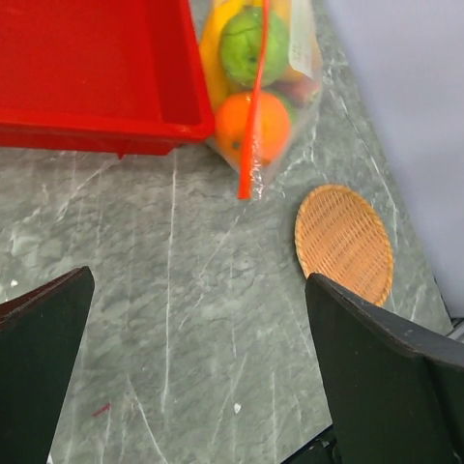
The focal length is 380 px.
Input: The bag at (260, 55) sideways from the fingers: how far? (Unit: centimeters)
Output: Something like 4cm to the right.
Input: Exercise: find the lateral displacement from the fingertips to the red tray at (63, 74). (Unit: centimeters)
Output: Best guess: 15cm to the left.
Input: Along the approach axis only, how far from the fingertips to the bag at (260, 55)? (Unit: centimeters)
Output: 24cm from the fingertips.
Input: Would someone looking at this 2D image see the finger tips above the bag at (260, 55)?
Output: No.
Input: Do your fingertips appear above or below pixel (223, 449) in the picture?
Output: In the picture, the fingertips are above pixel (223, 449).
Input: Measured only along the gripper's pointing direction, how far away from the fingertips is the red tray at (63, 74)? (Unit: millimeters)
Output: The red tray at (63, 74): 282mm.
